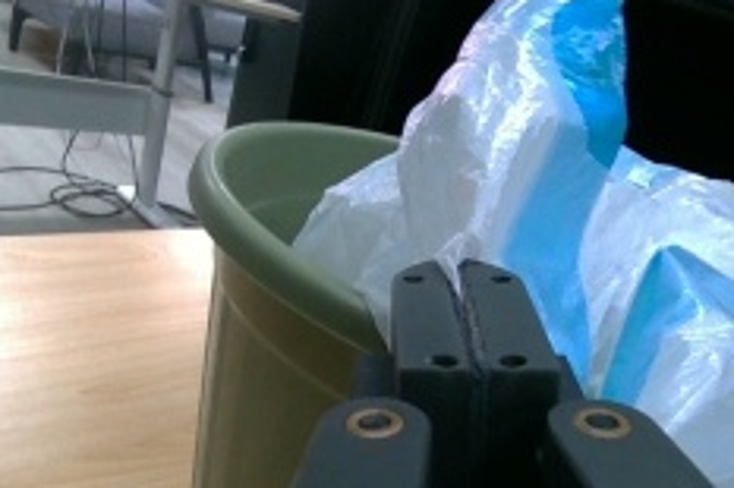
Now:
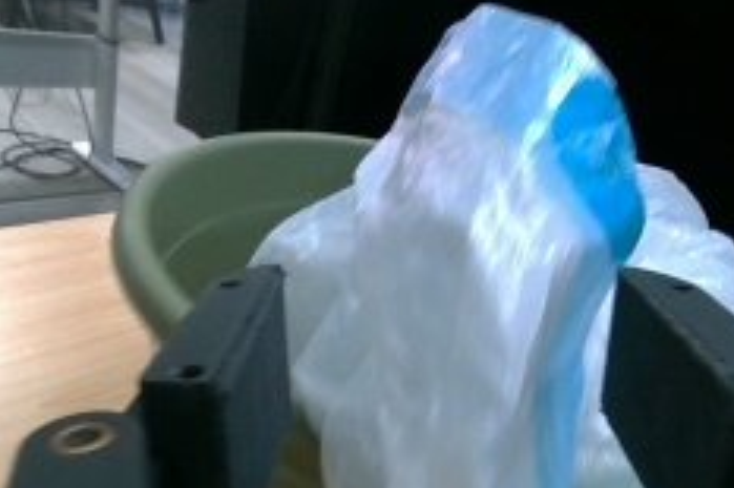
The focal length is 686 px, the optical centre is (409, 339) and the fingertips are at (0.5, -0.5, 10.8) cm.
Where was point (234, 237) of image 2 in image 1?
[292, 221]
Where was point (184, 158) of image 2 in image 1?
[253, 134]
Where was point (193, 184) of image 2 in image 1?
[259, 160]
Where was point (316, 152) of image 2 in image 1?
[367, 151]
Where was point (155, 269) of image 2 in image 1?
[239, 207]
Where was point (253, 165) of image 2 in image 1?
[315, 154]
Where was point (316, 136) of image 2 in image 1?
[369, 135]
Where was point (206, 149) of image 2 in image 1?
[275, 130]
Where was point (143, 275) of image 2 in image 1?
[227, 208]
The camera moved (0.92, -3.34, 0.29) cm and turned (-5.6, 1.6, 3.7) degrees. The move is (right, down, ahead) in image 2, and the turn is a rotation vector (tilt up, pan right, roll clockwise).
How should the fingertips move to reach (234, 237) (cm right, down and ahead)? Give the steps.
In image 1: (292, 221)
Lens distortion: small
Corrected for the turn = (292, 221) rotated by (5.6, -1.6, -3.7) degrees = (260, 158)
Shift in y = 158 - 237 = -79 px
Pixels from centre = 158 - 339 = -181 px
Depth = (focal length * move down - pixels from centre * move ahead) / shift = (686 * (-3.34) - (-181) * 0.29) / (-79) = (-2291.24 - (-52.49)) / (-79) = -2238.75 / (-79) = 28.3 cm
Right of the camera = (x - centre x) * depth / focal length = (234 - 409) * 28.3 / 686 = -7.2 cm
Down from the camera = (y - centre y) * depth / focal length = (237 - 339) * 28.3 / 686 = -4.2 cm
From the fingertips = (right, down, depth) - fingertips = (-7.2, -4.2, 28.3) - (0.5, -0.5, 10.8) = (-7.7, -3.7, 17.5) cm
Between the fingers? no
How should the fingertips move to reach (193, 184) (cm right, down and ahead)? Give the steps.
In image 1: (259, 160)
Lens distortion: small
Corrected for the turn = (259, 160) rotated by (5.6, -1.6, -3.7) degrees = (220, 96)
Shift in y = 96 - 184 = -88 px
Pixels from centre = 96 - 339 = -243 px
Depth = (focal length * move down - pixels from centre * move ahead) / shift = (686 * (-3.34) - (-243) * 0.29) / (-88) = (-2291.24 - (-70.47)) / (-88) = -2220.77 / (-88) = 25.2 cm
Right of the camera = (x - centre x) * depth / focal length = (193 - 409) * 25.2 / 686 = -7.9 cm
Down from the camera = (y - centre y) * depth / focal length = (184 - 339) * 25.2 / 686 = -5.7 cm
From the fingertips = (right, down, depth) - fingertips = (-7.9, -5.7, 25.2) - (0.5, -0.5, 10.8) = (-8.4, -5.2, 14.4) cm
Between the fingers? no
